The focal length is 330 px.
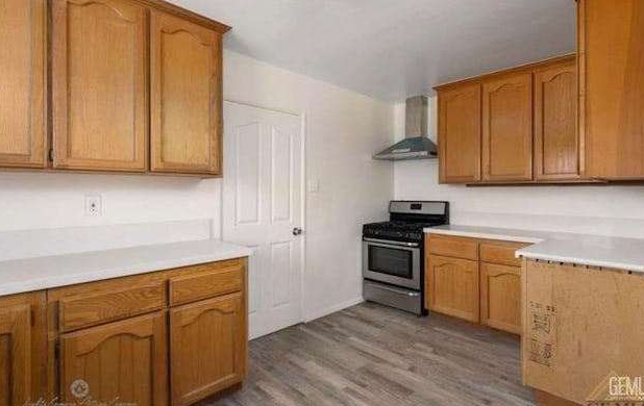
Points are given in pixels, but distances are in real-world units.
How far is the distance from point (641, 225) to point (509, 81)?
1525 millimetres

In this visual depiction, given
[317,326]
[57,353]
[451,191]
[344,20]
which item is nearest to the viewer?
[57,353]

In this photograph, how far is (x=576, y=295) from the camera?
173 centimetres

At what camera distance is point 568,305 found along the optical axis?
5.78 ft

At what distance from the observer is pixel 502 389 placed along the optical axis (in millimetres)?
2067

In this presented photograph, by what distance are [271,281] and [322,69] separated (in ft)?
6.22

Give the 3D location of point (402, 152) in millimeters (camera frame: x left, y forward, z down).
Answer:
(-843, 3443, -528)

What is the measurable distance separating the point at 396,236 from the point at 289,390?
5.99ft

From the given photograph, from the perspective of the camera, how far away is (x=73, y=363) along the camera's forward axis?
142 cm

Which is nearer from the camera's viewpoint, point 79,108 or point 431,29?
point 79,108

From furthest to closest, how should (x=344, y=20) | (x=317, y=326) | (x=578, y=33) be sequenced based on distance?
(x=317, y=326), (x=344, y=20), (x=578, y=33)

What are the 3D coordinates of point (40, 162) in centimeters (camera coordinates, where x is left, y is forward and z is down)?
(131, 154, -19)

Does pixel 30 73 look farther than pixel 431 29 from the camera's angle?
No

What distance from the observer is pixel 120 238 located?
200 centimetres

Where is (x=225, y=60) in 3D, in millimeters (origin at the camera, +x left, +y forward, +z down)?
(732, 2512, -1082)

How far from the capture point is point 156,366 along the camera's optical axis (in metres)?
1.65

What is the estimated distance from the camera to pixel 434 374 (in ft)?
7.39

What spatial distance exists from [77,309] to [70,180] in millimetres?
813

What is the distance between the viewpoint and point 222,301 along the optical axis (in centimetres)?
188

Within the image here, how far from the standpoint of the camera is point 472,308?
117 inches

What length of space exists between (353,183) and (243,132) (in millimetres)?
1413

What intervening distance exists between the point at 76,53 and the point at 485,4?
2170 mm

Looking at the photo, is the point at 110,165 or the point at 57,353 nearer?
the point at 57,353
